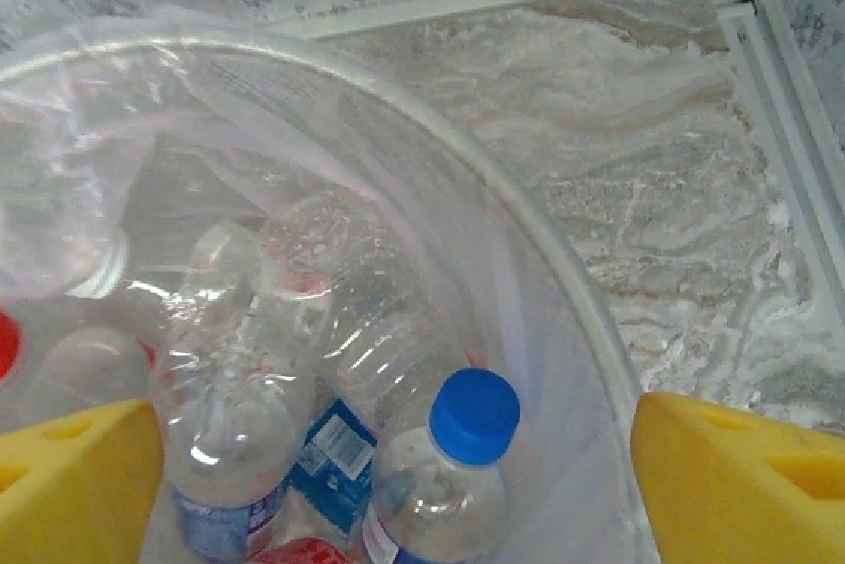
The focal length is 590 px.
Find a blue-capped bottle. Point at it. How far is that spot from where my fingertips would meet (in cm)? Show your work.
Where the fingertips would meet: at (397, 426), depth ≈ 9.3 cm
Blue-capped bottle: at (440, 497), depth ≈ 21.0 cm
Forward = object depth - fingertip depth = 21.0 - 9.3 = 11.7 cm
Right of the fingertips ≈ 1.7 cm
Down from the fingertips ≈ 7.0 cm
Total distance = sqrt(forward^2 + right^2 + down^2) = sqrt(11.7^2 + 1.7^2 + 7.0^2) = 13.7 cm
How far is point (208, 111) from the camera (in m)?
0.174
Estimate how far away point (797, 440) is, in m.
0.073
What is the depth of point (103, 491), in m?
0.077
